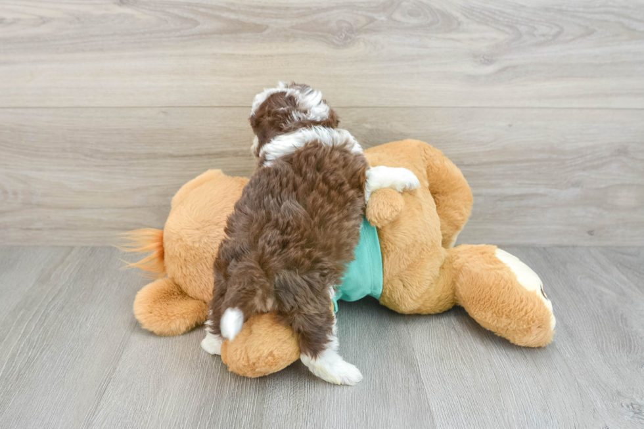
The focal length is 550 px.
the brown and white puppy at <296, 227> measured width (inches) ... 5
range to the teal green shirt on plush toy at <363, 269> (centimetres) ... 64
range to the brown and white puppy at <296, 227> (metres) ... 0.57
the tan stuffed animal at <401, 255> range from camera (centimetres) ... 65
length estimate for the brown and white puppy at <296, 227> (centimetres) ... 29
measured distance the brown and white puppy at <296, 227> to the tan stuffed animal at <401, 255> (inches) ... 6
